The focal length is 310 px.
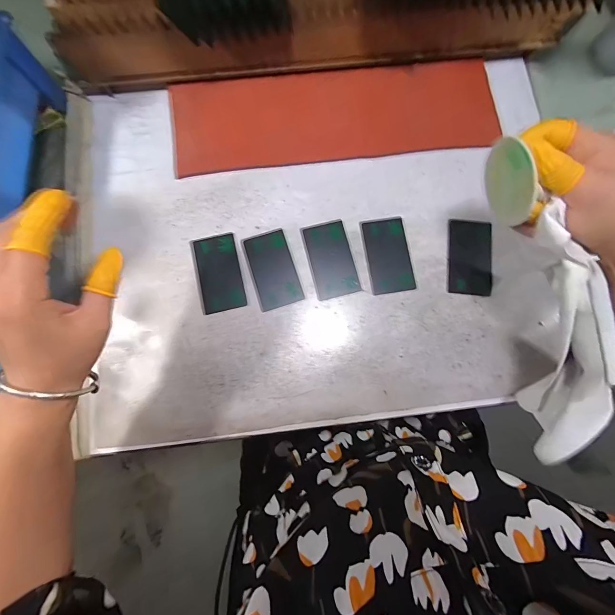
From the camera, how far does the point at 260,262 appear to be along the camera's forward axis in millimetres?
342

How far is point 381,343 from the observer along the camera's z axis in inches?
12.83

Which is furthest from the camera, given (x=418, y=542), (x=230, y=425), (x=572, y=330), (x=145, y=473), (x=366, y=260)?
(x=145, y=473)

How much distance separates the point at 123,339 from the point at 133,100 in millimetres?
292

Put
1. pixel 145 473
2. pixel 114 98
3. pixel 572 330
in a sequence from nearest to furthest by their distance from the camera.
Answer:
pixel 572 330 → pixel 114 98 → pixel 145 473

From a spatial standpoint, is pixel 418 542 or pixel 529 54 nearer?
pixel 418 542

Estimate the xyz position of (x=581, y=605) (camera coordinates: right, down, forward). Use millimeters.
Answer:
(126, 137, 141)

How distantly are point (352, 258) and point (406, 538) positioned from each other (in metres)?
0.254

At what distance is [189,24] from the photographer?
11.56 inches

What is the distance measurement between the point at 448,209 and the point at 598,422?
0.240m

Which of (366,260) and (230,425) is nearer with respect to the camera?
(230,425)

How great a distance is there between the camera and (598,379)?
229 millimetres

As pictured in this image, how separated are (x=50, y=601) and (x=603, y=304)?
1.447ft

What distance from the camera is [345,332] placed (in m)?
0.327

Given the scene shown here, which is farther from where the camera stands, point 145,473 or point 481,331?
point 145,473

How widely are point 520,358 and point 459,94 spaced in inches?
12.77

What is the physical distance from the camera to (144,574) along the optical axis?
96.5cm

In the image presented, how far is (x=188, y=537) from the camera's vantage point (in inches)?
40.70

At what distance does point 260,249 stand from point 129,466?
3.372ft

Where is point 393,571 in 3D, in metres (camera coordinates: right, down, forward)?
(0.042, 0.127, 0.148)

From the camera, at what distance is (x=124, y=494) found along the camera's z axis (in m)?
0.985

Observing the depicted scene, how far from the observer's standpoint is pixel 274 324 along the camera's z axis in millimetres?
331

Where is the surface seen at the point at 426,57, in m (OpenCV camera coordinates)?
(0.145, -0.305, 0.375)
